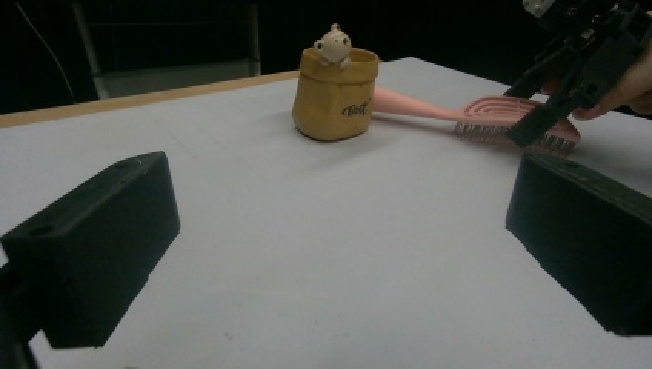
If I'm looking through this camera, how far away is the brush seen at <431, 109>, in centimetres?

36.7 centimetres.

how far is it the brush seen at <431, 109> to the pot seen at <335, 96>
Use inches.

4.8 inches.

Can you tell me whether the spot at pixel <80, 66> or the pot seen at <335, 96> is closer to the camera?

The pot seen at <335, 96>.

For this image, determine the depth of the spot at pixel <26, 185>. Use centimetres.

24.1 centimetres.

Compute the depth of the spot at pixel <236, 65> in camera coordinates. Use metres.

1.799 metres.

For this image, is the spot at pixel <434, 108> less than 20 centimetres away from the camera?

No.

